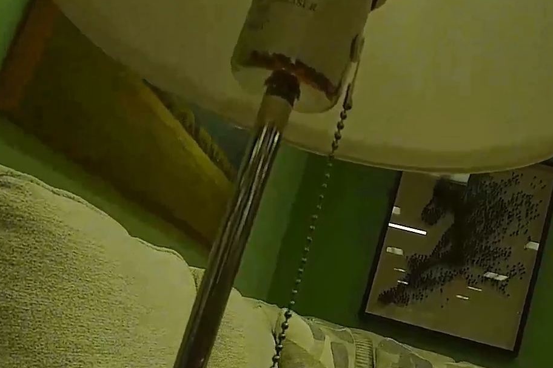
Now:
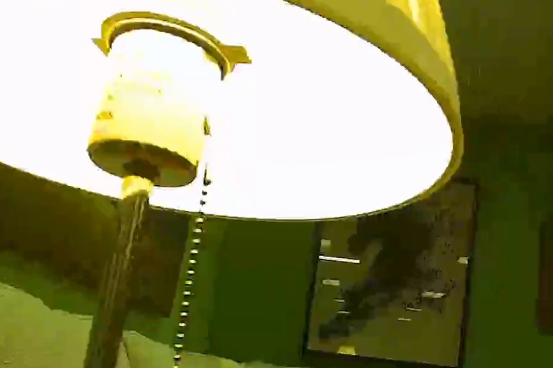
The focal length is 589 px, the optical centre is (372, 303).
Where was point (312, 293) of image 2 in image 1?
[377, 258]
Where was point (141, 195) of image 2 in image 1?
[276, 118]
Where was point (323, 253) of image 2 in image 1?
[392, 221]
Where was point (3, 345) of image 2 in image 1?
[86, 264]
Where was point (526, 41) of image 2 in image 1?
out of view
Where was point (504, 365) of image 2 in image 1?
out of view
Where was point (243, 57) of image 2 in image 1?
out of view
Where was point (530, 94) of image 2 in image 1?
out of view
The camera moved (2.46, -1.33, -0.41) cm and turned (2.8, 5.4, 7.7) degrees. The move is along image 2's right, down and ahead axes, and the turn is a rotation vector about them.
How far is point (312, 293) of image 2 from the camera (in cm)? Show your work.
Match in image 1: (377, 258)
Lens distortion: small
With the camera's turn undone = (377, 258) rotated by (-2.8, -5.4, -7.7) degrees = (317, 290)
Shift in x = 317 - 312 = 5 px, too small to triangulate
Depth by eye: about 286.6 cm
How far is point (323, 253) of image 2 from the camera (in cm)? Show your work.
Match in image 1: (392, 221)
Lens distortion: small
With the camera's turn undone = (392, 221) rotated by (-2.8, -5.4, -7.7) degrees = (327, 252)
Shift in x = 327 - 323 = 4 px, too small to triangulate
Depth by eye: about 291.0 cm
